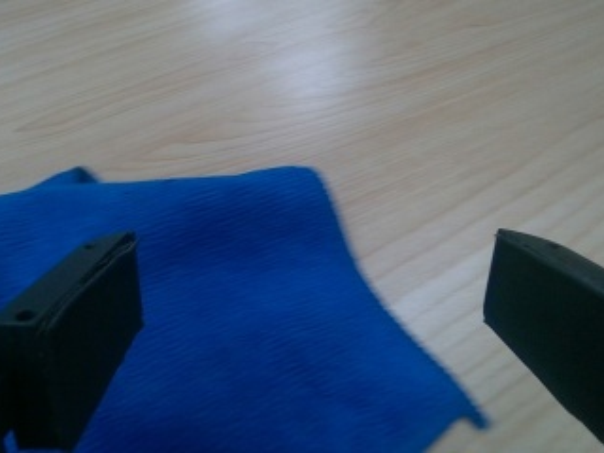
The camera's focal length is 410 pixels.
The Euclidean distance from the blue cloth at <246, 312> to the spot at <278, 172> measures 6.5 cm.
In this image, the depth of the blue cloth at <246, 312> is roughly 15.0 cm.
The spot at <274, 36> appears at a camera distance of 25.9 cm.
The distance from the spot at <406, 253> to the spot at <555, 367> is 9.1 cm.
The picture puts the spot at <406, 253> at a depth of 17.0 cm.
Of the two, the spot at <555, 367> and the spot at <336, 244>, the farther is the spot at <336, 244>.
Measured from the camera, the spot at <172, 155> is 19.7 cm away.
